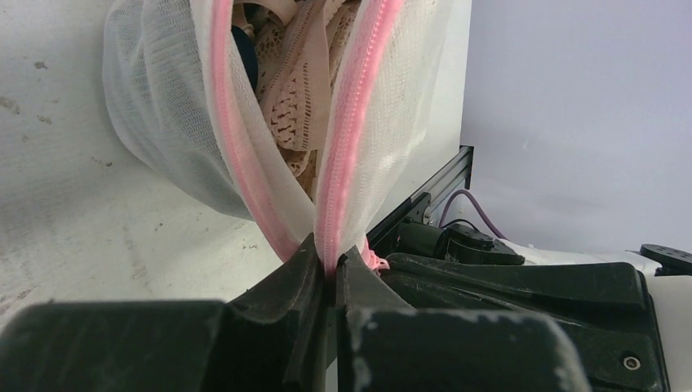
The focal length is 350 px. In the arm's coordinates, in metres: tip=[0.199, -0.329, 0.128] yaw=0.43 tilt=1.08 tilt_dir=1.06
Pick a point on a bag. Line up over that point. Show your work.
Bag: at (191, 118)
Where the gripper would land: (173, 191)
Error right in the picture ≈ -0.020 m (measured in the arm's xy plane; from this camera angle, the point appears right of the landing spot)
Error up in the picture ≈ 0.049 m
Picture right, in the arm's axes = (cos(yaw), sin(yaw)) = (cos(0.43), sin(0.43)) = (0.909, 0.417)
Picture up, in the arm's axes = (-sin(yaw), cos(yaw)) = (-0.417, 0.909)
Move = error right × picture right + error up × picture up = -0.020 × (0.909, 0.417) + 0.049 × (-0.417, 0.909) = (-0.039, 0.036) m
Goal = tip + move = (0.199, -0.329) + (-0.039, 0.036) = (0.160, -0.293) m
Distance to move = √((-0.039)² + 0.036²) = 0.053 m
Lined up before moving (within 0.02 m)? 0.053 ≥ 0.02, so no
